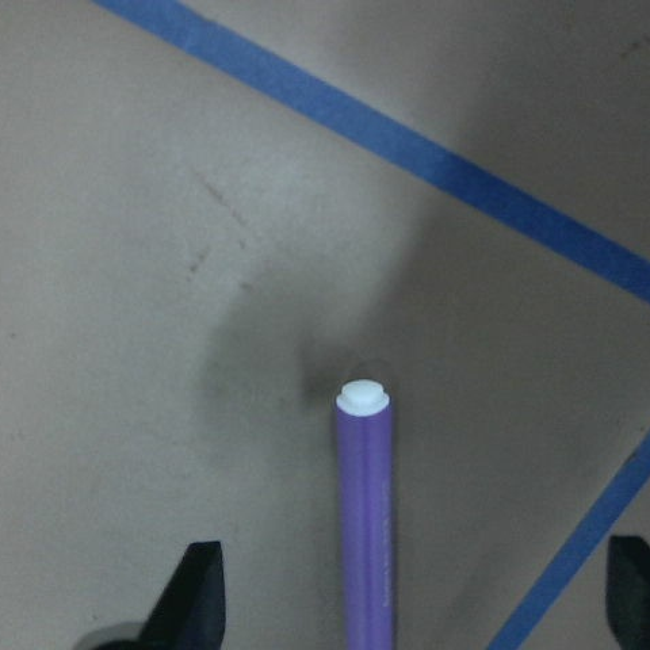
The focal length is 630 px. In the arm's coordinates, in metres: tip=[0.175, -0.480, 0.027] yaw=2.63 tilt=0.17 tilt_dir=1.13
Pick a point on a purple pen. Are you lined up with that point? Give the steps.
Purple pen: pixel (363, 405)
Where the gripper would land: (401, 477)
Error right in the image ~ -0.012 m
Error up in the image ~ 0.029 m
Image right, in the arm's axes = (cos(yaw), sin(yaw)) = (cos(2.63), sin(2.63)) = (-0.872, 0.490)
Image up, in the arm's axes = (-sin(yaw), cos(yaw)) = (-0.490, -0.872)
Move = error right * image right + error up * image up = -0.012 * (-0.872, 0.490) + 0.029 * (-0.490, -0.872) = (-0.004, -0.031) m
Target = tip + move = (0.175, -0.480) + (-0.004, -0.031) = (0.171, -0.511) m
Length of the move = sqrt((-0.004)**2 + (-0.031)**2) = 0.031 m
Lined up (within 0.02 m)? 0.031 >= 0.02, so no
